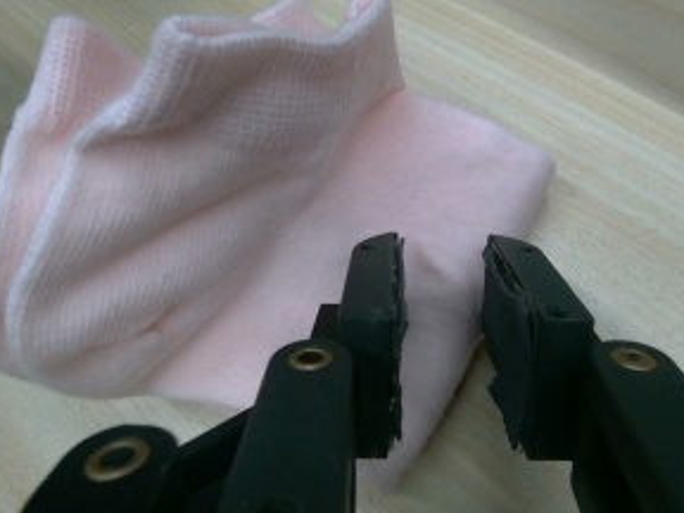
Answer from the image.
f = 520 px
If you measured from the camera, how much farther would the surface at x=414, y=499 be than the surface at x=369, y=435? Report lengths in cm. No need to be exact. Format: JSON

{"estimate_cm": 3}

At what distance from the camera does the surface at x=309, y=214 appear? Report lengths in cm. No need to be exact. Format: JSON

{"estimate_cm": 11}

depth from camera for the surface at x=305, y=293
Report lengths in cm. No need to be exact. Format: JSON

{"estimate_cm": 10}

Estimate how far from the lens the surface at x=602, y=160 is. Report lengths in cm. No need to be exact. Format: JSON

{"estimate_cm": 12}

Need depth of the surface at x=319, y=283 from the camera. Report lengths in cm. No need to be exact. Format: JSON

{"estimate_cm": 10}

